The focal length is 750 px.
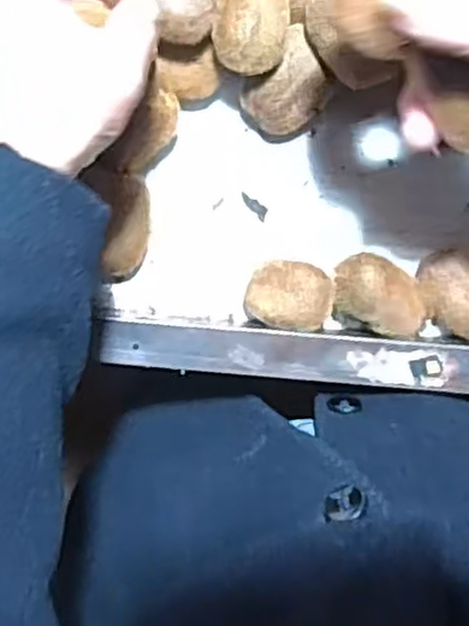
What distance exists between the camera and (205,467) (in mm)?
500

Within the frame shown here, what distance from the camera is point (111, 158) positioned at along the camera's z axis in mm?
451

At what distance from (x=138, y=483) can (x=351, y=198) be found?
0.780 ft

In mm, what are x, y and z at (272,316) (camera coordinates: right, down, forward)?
(22, 0, 476)

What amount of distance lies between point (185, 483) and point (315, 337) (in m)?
0.123

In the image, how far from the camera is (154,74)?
44.4cm

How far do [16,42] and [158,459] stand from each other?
320 millimetres

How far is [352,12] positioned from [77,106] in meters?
0.124

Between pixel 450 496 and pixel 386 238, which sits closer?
pixel 450 496

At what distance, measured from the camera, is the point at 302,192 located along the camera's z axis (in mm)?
500

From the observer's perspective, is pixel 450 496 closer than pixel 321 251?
Yes

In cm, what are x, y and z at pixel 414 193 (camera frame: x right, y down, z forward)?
(11.6, -8.1, 50.3)

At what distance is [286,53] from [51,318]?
23.4 cm

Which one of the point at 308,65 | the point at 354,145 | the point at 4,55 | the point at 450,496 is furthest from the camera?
the point at 354,145

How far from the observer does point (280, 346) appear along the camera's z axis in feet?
1.584

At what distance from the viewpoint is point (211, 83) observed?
1.477ft

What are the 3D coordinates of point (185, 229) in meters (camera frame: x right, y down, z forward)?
(-0.033, -0.057, 0.497)

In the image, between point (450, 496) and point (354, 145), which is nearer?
point (450, 496)

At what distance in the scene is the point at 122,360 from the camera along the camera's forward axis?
0.475m

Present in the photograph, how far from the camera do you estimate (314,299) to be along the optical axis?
18.59 inches

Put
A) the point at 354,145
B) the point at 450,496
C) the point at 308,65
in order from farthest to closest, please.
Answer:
1. the point at 354,145
2. the point at 308,65
3. the point at 450,496

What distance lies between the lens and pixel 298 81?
0.447m

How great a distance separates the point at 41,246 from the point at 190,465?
249mm
